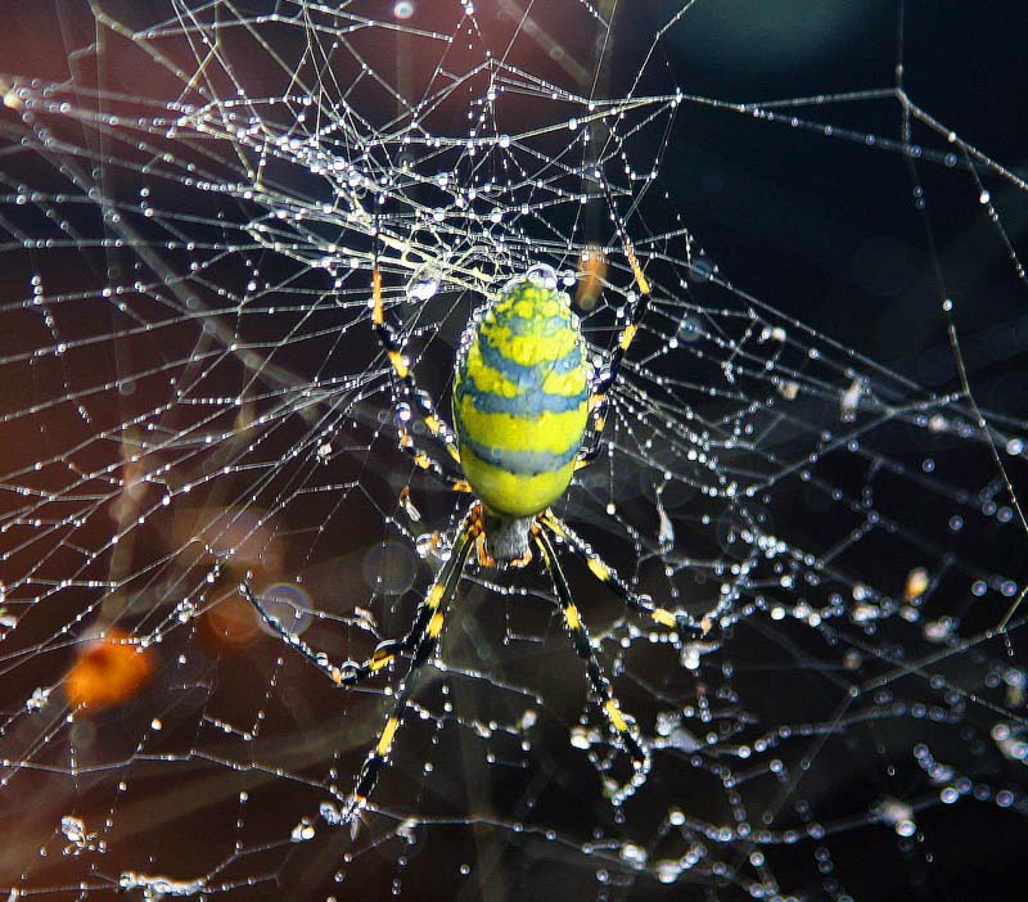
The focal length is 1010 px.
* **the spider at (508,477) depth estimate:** 9.2 centimeters.
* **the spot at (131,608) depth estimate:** 11.3 centimeters.
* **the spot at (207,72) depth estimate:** 10.5 centimeters.
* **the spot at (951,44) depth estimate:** 13.8 centimeters.
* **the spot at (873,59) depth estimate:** 13.8 centimeters.
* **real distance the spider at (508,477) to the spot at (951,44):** 9.5 centimeters.
